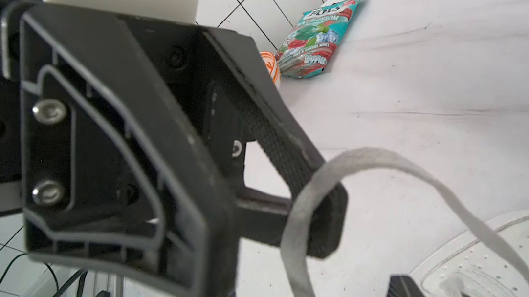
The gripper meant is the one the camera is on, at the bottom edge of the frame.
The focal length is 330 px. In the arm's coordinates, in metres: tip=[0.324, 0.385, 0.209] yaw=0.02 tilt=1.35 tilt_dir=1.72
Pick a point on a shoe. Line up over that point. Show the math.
Shoe: pixel (477, 292)
Where the gripper would land: (311, 293)
Gap right in the image ~ 0.032 m
Gap up in the image ~ 0.033 m
Image right, in the arm's axes = (cos(yaw), sin(yaw)) = (cos(0.02), sin(0.02)) = (1.000, 0.020)
Image up, in the arm's axes = (-sin(yaw), cos(yaw)) = (-0.020, 1.000)
Move = gap right * image right + gap up * image up = 0.032 * (1.000, 0.020) + 0.033 * (-0.020, 1.000) = (0.031, 0.034) m
Goal = tip + move = (0.324, 0.385) + (0.031, 0.034) = (0.355, 0.419) m
Distance to move = sqrt(0.031**2 + 0.034**2) = 0.046 m
Lined up to begin with (within 0.02 m)? 0.046 >= 0.02, so no
